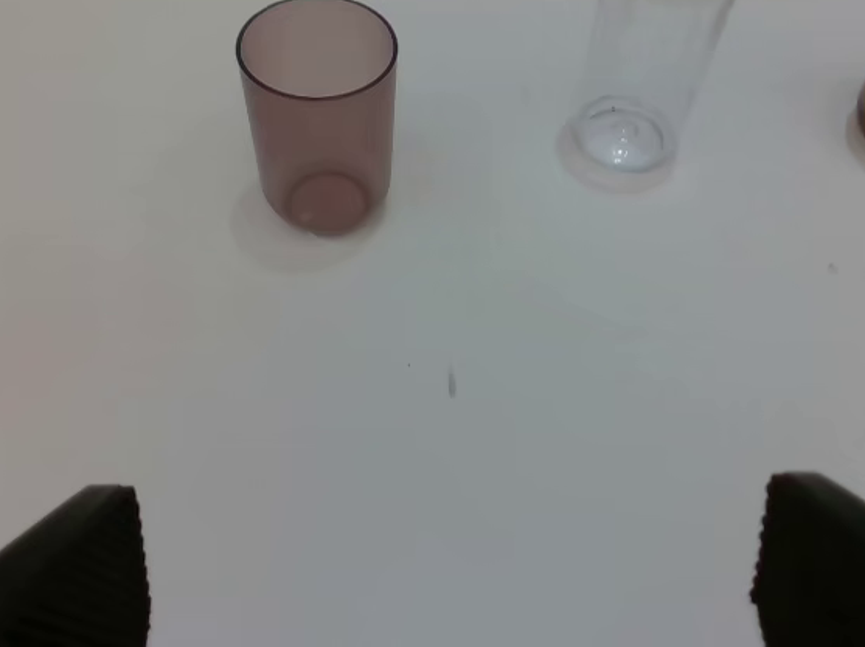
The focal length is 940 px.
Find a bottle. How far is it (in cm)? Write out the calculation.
Position in the image: (653, 41)
Edges: (595, 21), (715, 47)
Size in pixels = √((715 − 595)² + (47 − 21)²) = 123 px
Actual size ≈ 6.0 cm
Distance from the camera = focal length × actual size ÷ size in pixels = 940 × 6.0 ÷ 123 = 45.9 cm
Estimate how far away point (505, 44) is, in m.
0.584
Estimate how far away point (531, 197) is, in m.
0.500
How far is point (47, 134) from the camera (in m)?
0.504
